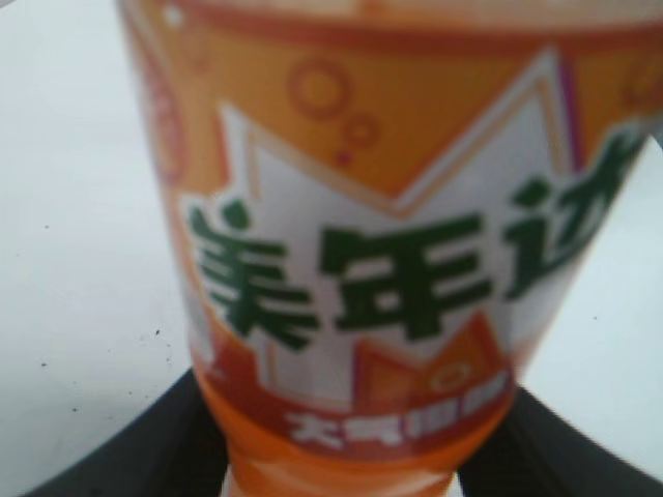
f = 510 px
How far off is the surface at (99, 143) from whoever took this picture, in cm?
around 31 cm

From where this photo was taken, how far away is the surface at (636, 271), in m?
around 0.24 m

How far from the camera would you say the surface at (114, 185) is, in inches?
around 11 in

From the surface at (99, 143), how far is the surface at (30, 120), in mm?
around 55 mm

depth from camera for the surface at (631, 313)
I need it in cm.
around 23 cm

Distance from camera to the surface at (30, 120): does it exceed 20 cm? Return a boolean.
true

